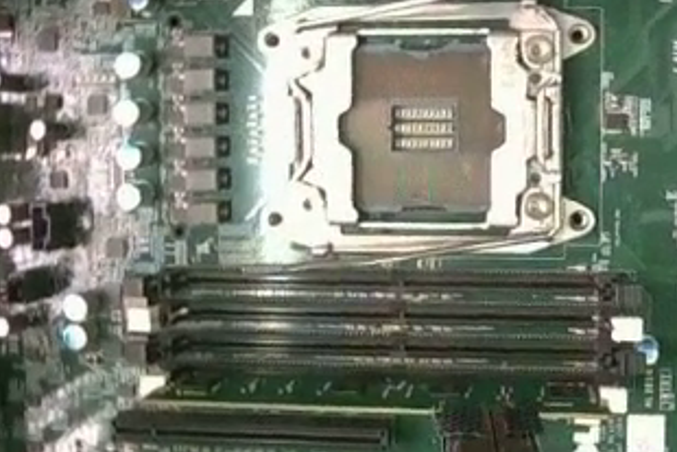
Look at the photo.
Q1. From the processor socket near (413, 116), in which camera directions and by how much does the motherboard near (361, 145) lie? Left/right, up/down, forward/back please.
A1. 0.016 meters left, then 0.009 meters down, then 0.001 meters forward

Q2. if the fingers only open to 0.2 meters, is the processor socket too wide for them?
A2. no

